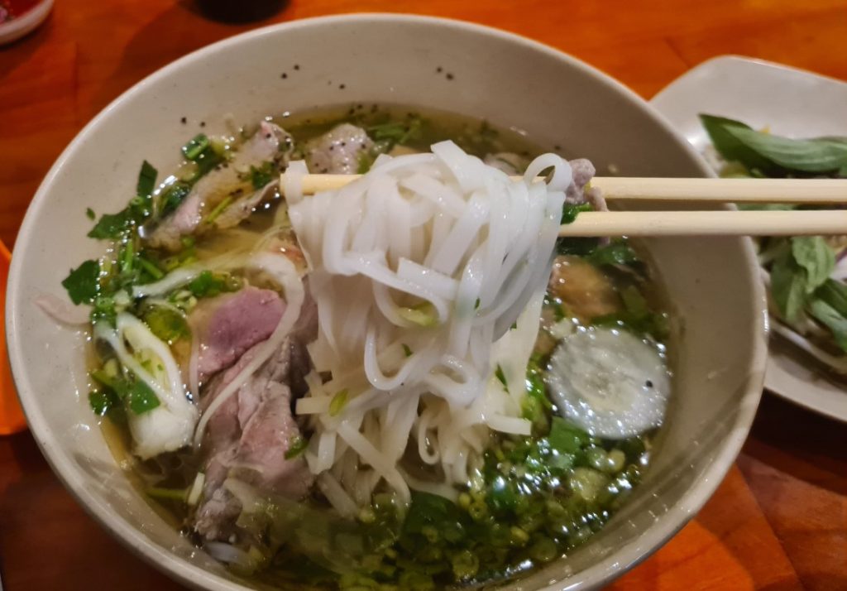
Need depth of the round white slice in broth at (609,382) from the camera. around 28.4 centimeters
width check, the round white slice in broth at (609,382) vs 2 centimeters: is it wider yep
